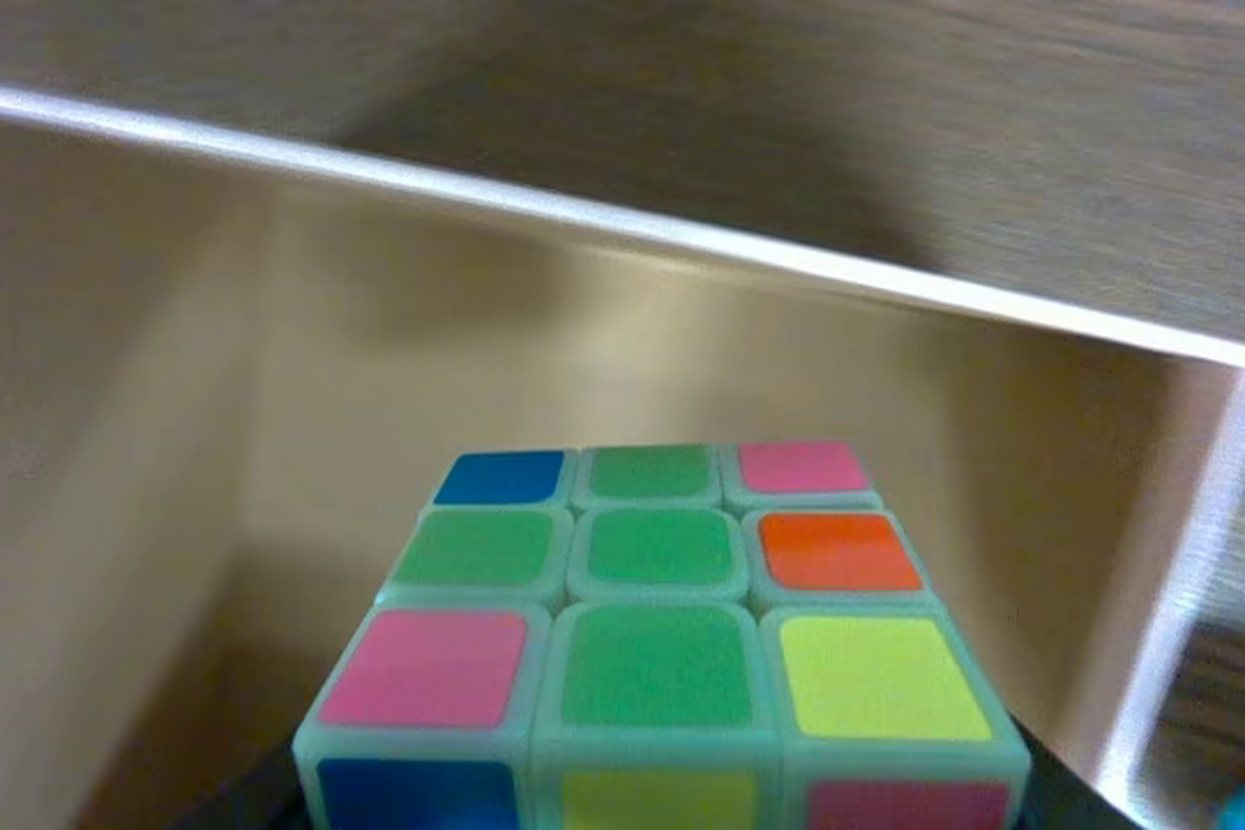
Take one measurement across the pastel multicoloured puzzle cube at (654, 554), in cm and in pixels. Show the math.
True span ~ 1.8 cm
Endpoints: (572, 554), (745, 554)
Apparent span = 745 - 572 = 173 px
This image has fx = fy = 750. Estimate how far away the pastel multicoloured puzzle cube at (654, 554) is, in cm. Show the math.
Distance = focal length * true span / apparent span = 750 * 1.8 / 173 = 7.8 cm
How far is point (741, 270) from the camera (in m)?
0.193
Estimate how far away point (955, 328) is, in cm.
19.1
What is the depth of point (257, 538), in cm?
21.7
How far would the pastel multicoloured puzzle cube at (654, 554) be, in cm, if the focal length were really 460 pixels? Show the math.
Distance = focal length * true span / apparent span = 460 * 1.8 / 173 = 4.8 cm
